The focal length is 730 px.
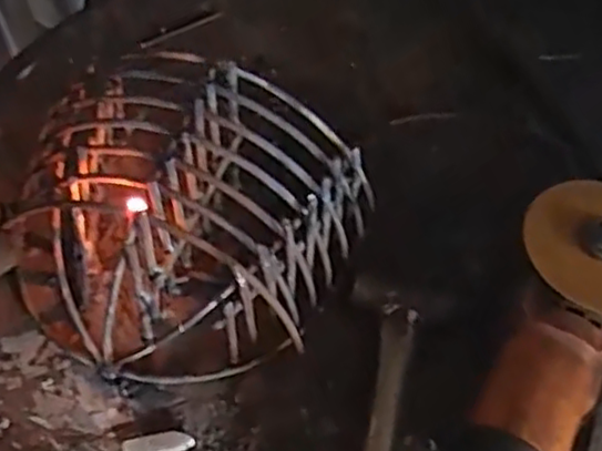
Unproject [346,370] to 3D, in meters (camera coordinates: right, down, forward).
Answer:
(0.029, 0.093, 0.469)

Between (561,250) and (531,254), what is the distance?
1.7 cm

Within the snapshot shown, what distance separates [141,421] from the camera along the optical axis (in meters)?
0.451

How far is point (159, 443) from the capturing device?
0.439 m

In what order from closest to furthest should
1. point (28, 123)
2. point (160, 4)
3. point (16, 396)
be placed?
point (16, 396) < point (28, 123) < point (160, 4)

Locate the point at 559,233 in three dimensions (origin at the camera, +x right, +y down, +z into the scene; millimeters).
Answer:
(157, 5, 445)

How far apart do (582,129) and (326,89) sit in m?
0.227

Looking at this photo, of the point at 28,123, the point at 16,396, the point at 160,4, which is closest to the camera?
the point at 16,396

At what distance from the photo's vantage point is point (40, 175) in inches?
18.30

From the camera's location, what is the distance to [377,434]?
43.6cm

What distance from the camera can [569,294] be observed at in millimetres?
434

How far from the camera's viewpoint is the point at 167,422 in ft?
1.470

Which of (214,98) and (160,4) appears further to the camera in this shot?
(160,4)

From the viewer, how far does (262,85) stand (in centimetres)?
47.4

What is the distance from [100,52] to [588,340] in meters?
0.452

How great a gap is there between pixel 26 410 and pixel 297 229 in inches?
7.75

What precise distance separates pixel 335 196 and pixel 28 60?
332 millimetres

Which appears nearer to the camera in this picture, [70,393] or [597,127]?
[70,393]

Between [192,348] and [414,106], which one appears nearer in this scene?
[192,348]

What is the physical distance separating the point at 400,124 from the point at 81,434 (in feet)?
1.118

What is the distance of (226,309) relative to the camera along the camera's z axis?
1.413 feet

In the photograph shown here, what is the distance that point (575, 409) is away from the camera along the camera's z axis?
0.409 metres

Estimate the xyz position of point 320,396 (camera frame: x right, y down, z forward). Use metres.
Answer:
(0.013, 0.109, 0.467)
